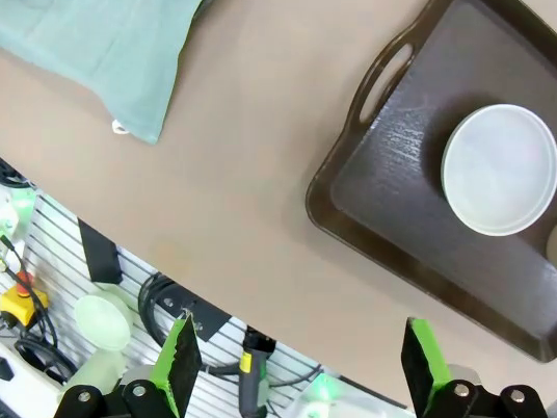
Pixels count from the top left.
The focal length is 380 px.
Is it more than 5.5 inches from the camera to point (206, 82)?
yes
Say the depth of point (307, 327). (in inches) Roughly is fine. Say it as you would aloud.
sixteen inches
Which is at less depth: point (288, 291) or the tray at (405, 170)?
the tray at (405, 170)
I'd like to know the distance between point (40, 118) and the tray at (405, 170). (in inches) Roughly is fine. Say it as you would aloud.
sixteen inches
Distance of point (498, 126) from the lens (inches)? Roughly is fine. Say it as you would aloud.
eleven inches
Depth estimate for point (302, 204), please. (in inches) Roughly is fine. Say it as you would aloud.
fourteen inches
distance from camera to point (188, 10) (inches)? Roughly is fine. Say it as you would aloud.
twelve inches
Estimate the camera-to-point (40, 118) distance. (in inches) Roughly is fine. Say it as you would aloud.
fifteen inches
